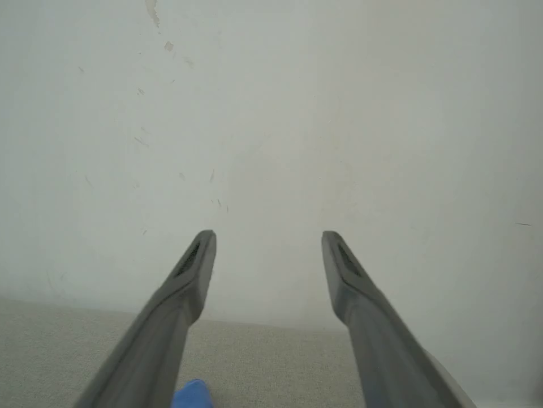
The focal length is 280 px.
camera proximity point 139,31 vs point 90,266:
point 139,31
Distance (point 400,188, point 218,152):
372mm
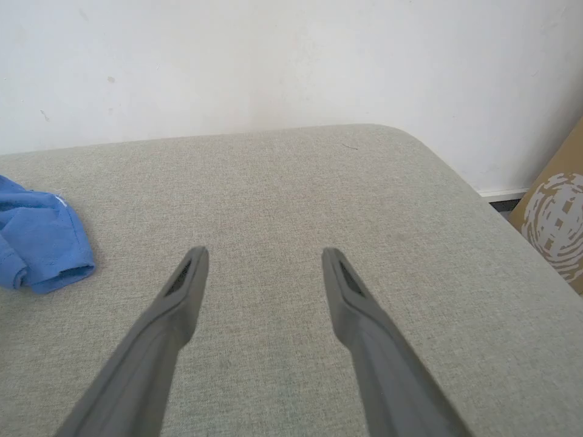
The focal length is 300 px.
camera proximity point 540,381 vs point 113,154:
point 540,381
Distance (point 344,40, point 510,102):
384mm
